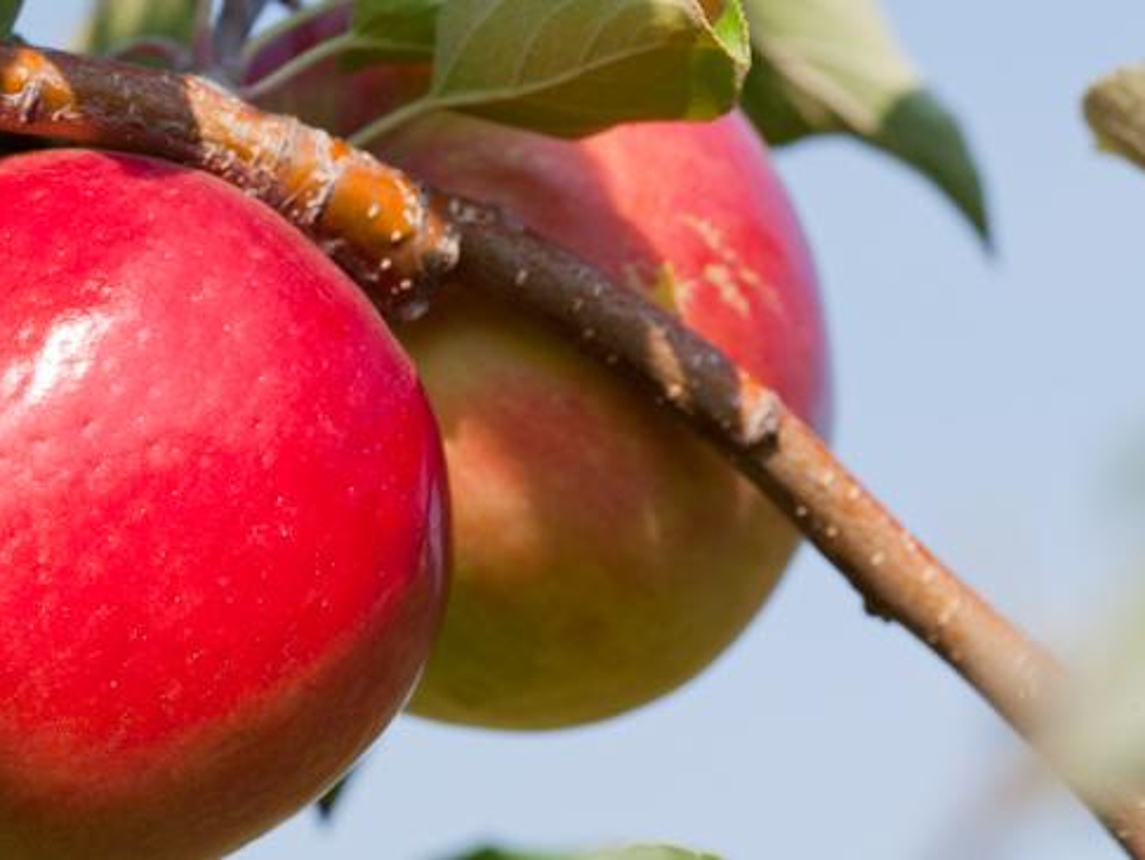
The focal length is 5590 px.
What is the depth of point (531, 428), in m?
0.633
